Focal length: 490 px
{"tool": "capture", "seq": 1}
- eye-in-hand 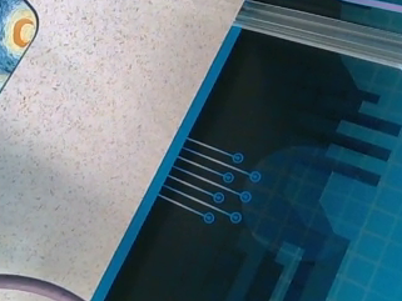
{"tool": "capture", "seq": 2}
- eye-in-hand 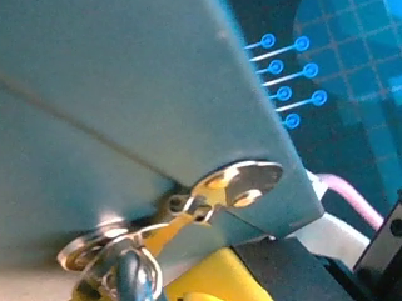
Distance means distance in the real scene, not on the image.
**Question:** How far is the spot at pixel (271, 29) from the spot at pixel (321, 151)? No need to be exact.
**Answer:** About 174 millimetres apart.

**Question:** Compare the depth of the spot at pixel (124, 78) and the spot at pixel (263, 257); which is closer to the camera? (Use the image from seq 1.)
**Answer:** The closer one is the spot at pixel (124, 78).

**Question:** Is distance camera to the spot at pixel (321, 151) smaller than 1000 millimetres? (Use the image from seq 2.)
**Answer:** Yes

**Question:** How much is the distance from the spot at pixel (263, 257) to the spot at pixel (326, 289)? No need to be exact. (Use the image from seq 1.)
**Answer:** It comes to 97 millimetres.

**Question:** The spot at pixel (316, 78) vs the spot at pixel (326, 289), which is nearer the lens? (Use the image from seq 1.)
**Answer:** Looks like the spot at pixel (326, 289).

